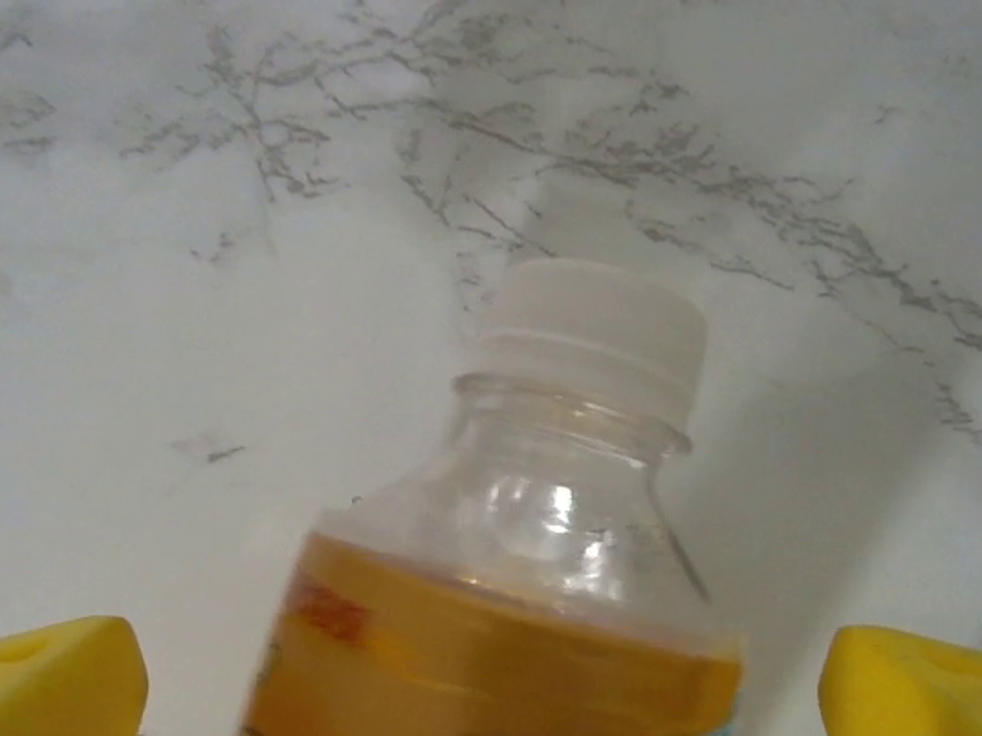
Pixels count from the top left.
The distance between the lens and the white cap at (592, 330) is 12.7 cm.
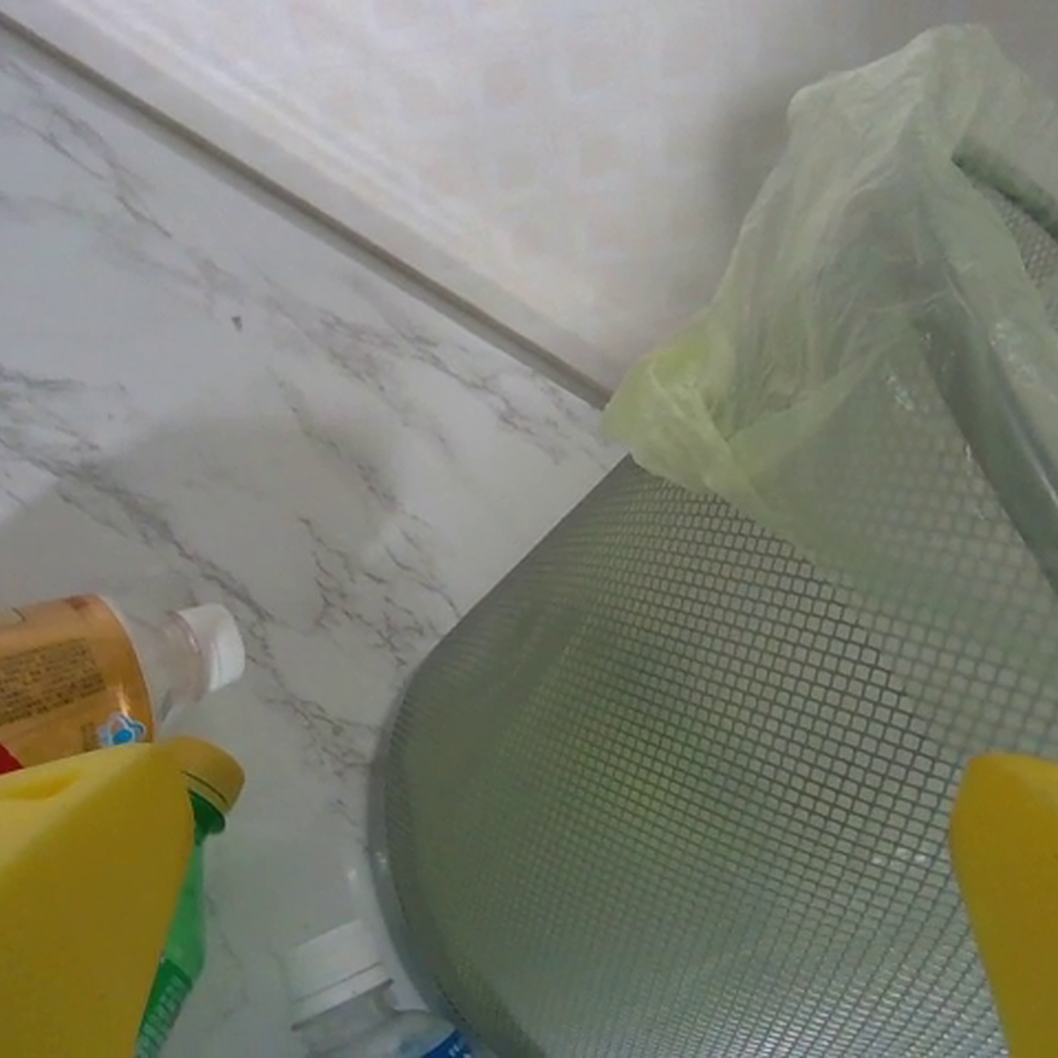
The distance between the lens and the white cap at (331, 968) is 26.4 cm.
